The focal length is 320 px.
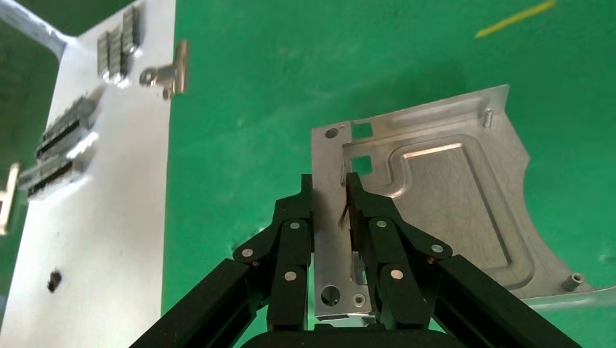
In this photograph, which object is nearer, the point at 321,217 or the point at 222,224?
the point at 321,217

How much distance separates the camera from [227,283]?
0.09m

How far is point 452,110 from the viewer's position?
186 millimetres

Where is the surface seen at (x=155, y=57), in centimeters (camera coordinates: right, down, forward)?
(-27.6, -21.7, 56.3)

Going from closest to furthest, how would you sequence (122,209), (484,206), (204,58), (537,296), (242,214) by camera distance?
(537,296) → (484,206) → (242,214) → (204,58) → (122,209)

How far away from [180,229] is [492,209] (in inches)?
9.28

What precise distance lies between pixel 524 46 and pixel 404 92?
80 mm

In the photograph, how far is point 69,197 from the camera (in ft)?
1.79

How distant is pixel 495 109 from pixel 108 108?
24.48 inches

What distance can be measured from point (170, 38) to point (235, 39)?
12.06 inches

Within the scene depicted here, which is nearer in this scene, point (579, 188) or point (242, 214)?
point (579, 188)

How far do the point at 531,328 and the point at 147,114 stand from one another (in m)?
0.57

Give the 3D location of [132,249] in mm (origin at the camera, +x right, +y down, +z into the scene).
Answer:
(-250, 102, 446)

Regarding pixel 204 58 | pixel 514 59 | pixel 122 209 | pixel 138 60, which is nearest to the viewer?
pixel 514 59

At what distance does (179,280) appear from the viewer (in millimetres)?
257

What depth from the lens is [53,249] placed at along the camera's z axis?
52.6 centimetres

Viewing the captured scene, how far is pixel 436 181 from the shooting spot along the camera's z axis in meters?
0.18

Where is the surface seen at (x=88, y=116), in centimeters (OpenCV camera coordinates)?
(-41.7, -11.7, 59.4)

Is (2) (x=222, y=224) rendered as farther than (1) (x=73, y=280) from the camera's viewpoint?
No

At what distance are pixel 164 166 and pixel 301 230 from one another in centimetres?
41.0

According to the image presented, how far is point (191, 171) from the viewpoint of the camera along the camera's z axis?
291 mm

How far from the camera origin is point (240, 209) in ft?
0.83

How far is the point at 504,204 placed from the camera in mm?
163
